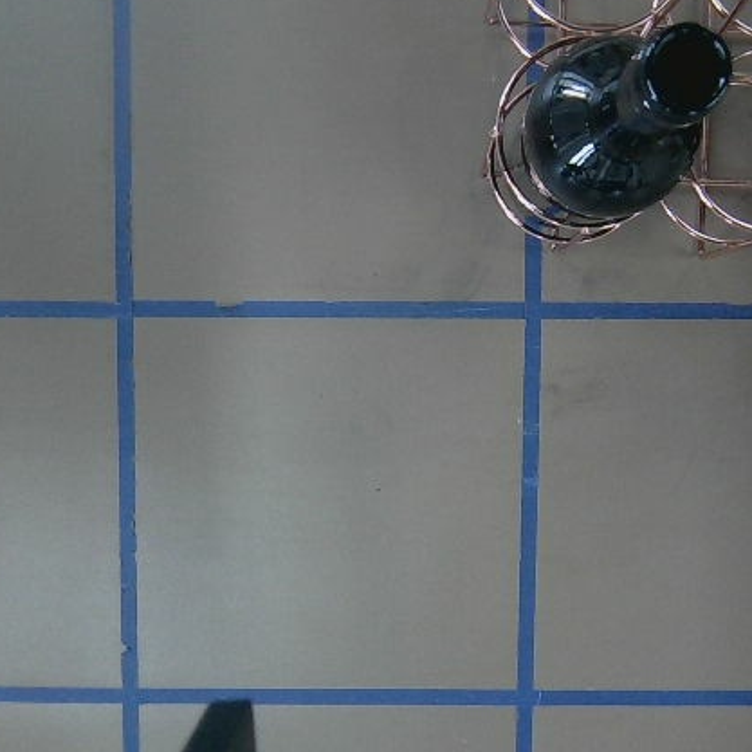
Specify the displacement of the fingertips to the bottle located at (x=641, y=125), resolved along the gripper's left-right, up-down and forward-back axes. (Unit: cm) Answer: 5.1 to the right, 13.8 up and 12.0 forward
